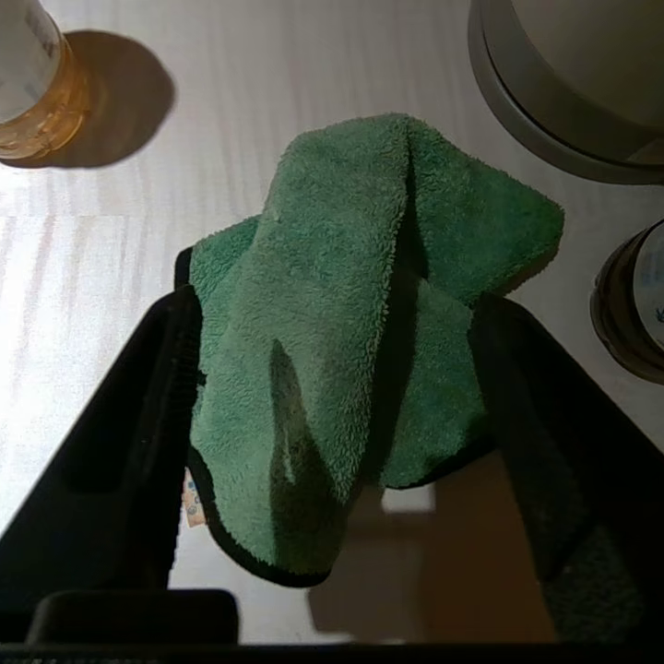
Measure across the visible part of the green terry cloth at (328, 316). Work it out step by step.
Real size ≈ 14.1 cm
Edge pixels: (236, 226), (472, 458)
Apparent size = √((472 - 236)² + (458 - 226)²) = 331 px
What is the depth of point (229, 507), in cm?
20.2
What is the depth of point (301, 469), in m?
0.186
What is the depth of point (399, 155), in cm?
20.8
